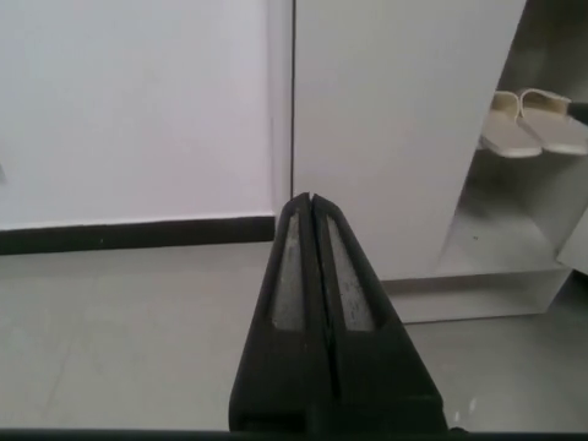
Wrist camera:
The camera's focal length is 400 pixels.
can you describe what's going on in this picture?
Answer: a black gripper points out over a pale, shiny floor towards a white wall with a dark skirting board. to the right of the wall is a whitish cabinet with open shelving, and a pair of cream slippers sits on one of the shelves. the gripper isn't holding anything that can be seen.
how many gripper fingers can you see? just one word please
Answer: two
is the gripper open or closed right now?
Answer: closed, or very nearly
Can you tell how far the tiled floor at pixel <108, 320> is from the camera?
Answer: 28.3 inches
